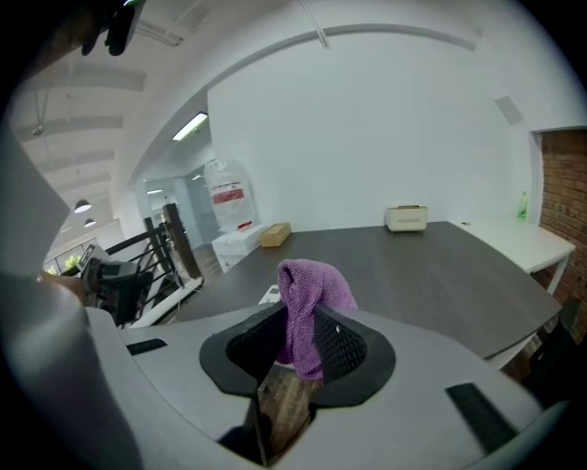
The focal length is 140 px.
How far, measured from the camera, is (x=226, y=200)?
781 mm

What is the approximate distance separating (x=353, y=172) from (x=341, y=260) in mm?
534

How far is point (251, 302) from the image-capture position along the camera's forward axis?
15.61 inches

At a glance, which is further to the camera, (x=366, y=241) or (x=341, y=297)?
(x=366, y=241)

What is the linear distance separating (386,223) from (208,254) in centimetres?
391.7

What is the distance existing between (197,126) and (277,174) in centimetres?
337.7

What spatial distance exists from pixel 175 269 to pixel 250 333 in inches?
90.00

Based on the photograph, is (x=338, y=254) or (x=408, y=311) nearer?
(x=408, y=311)

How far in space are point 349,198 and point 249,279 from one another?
0.705 meters

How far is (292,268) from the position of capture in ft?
0.356

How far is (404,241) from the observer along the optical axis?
53.7 centimetres

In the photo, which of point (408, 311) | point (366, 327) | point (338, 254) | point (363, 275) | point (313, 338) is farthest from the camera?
point (338, 254)

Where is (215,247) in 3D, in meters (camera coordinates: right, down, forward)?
(-0.523, 0.086, 0.876)

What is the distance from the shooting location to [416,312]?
0.757 feet

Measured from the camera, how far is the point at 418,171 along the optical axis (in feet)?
1.955

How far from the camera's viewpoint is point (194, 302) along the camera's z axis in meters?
0.425

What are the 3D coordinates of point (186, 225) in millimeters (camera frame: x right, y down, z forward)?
(-3359, -295, 3818)

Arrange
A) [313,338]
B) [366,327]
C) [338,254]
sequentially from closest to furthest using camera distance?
1. [366,327]
2. [313,338]
3. [338,254]

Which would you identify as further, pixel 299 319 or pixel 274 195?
pixel 274 195

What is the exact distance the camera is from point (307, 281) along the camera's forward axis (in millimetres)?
106

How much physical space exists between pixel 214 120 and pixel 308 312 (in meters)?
1.426

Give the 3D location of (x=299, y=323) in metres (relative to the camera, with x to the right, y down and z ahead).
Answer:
(0.004, 0.070, 0.100)

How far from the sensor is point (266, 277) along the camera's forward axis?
519 millimetres
